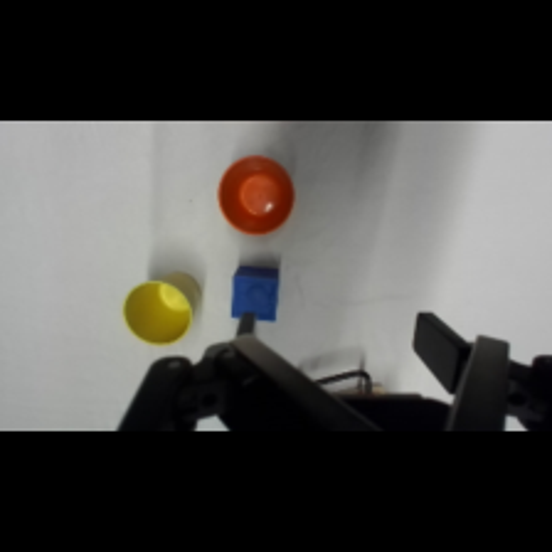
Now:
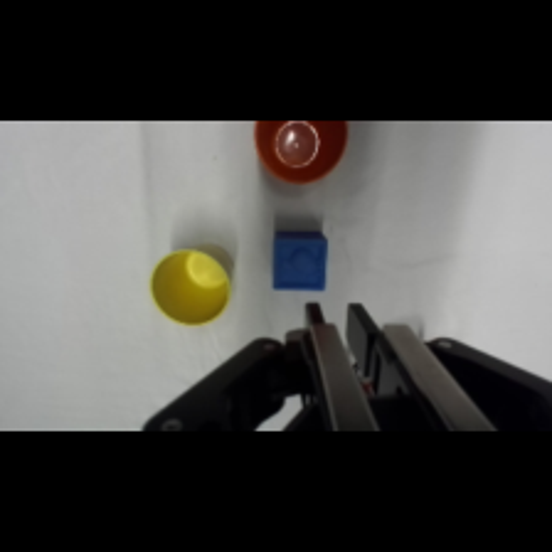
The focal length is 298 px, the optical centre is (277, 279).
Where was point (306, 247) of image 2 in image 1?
[261, 284]
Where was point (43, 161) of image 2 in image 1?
[40, 193]
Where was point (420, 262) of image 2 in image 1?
[362, 301]
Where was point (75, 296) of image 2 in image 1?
[57, 311]
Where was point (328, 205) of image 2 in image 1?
[285, 248]
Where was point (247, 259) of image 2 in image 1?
[213, 289]
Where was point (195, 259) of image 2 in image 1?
[166, 288]
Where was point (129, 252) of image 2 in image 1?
[109, 275]
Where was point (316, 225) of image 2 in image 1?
[275, 263]
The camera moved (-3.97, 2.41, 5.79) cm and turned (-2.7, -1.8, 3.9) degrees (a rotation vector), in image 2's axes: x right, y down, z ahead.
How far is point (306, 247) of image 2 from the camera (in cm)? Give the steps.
In image 1: (261, 284)
Lens distortion: small
Corrected for the turn = (261, 284) rotated by (2.7, 1.8, -3.9) degrees = (270, 271)
Disparity in x = 270 - 306 = -36 px
Pixels from centre = 270 - 277 = -7 px
Depth = (focal length × move right - pixels from centre × move ahead) / disparity = (298 × (-3.97) - (-7) × 5.79) / (-36) = (-1183.06 - (-40.53)) / (-36) = -1142.53 / (-36) = 31.7 cm
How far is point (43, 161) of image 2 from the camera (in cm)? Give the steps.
In image 1: (40, 193)
Lens distortion: small
Corrected for the turn = (40, 193) rotated by (2.7, 1.8, -3.9) degrees = (46, 196)
Disparity in y = 196 - 161 = 35 px
Pixels from centre = 196 - 279 = -83 px
Depth = (focal length × move down - pixels from centre × move ahead) / disparity = (298 × 2.41 - (-83) × 5.79) / 35 = (718.18 - (-480.57)) / 35 = 1198.75 / 35 = 34.2 cm
